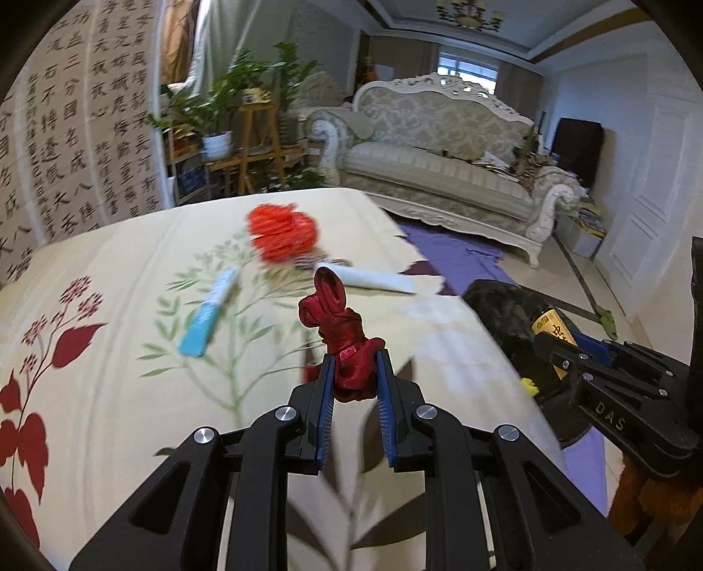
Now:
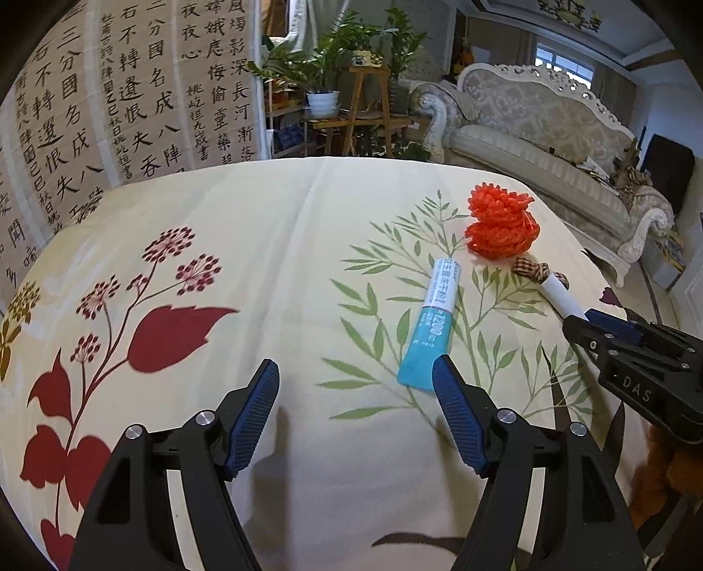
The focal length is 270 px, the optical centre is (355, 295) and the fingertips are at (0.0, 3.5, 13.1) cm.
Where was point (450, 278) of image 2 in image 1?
[224, 281]
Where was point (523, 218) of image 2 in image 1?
[293, 223]
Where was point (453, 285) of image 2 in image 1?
[225, 286]
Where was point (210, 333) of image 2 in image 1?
[92, 339]
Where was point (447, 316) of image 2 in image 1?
[216, 307]
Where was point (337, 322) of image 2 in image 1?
[154, 322]
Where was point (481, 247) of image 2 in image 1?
[266, 254]
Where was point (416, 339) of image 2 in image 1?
[192, 324]
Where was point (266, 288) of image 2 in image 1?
[123, 308]
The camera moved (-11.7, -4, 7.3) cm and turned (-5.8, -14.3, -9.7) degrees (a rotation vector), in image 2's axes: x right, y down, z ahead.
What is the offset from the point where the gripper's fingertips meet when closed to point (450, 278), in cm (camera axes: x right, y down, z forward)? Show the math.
Match in image 1: (224, 281)
Lens distortion: too large to triangulate
Depth ≈ 17.1 cm
Right of the camera ≈ 6.3 cm
Down from the camera ≈ -1.1 cm
Offset = (right, down, depth) - fingertips = (6.3, -1.1, 17.1) - (0.0, 3.5, 13.1) = (6.3, -4.6, 4.0) cm
Between the fingers? no
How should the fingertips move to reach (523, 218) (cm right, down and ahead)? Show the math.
Match in image 1: (293, 223)
Lens distortion: too large to triangulate
Depth ≈ 18.1 cm
Right of the camera ≈ 13.6 cm
Down from the camera ≈ -6.2 cm
Offset = (right, down, depth) - fingertips = (13.6, -6.2, 18.1) - (0.0, 3.5, 13.1) = (13.6, -9.7, 5.0) cm
Between the fingers? no
